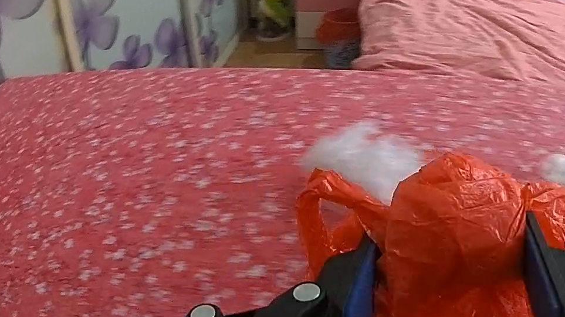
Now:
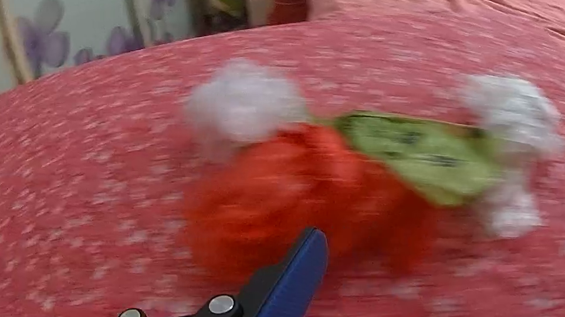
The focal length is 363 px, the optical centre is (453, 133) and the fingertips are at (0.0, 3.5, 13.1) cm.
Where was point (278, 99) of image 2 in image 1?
[405, 168]
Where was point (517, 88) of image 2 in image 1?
out of view
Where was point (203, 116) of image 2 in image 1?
[327, 170]
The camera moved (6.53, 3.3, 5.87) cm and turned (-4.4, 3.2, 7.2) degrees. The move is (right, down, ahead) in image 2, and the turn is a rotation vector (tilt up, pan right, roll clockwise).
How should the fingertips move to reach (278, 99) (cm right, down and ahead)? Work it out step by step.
In image 1: (405, 168)
Lens distortion: too large to triangulate
Estimated depth ~ 20.2 cm
Right of the camera ~ -10.6 cm
Down from the camera ~ -2.1 cm
Offset = (right, down, depth) - fingertips = (-10.6, -2.1, 20.2) - (0.0, 3.5, 13.1) = (-10.6, -5.6, 7.1) cm
If I closed now, would that point be between the fingertips? no
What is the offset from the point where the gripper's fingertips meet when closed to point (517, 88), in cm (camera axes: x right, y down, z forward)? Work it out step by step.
In image 1: out of view, so can't triangulate
Estimated depth ~ 27.8 cm
Right of the camera = (x - centre x) * depth / focal length = (517 - 453) * 27.8 / 363 = 4.9 cm
Down from the camera = (y - centre y) * depth / focal length = (88 - 133) * 27.8 / 363 = -3.4 cm
Offset = (right, down, depth) - fingertips = (4.9, -3.4, 27.8) - (0.0, 3.5, 13.1) = (4.9, -6.9, 14.7) cm
If I closed now, would that point be between the fingertips? no
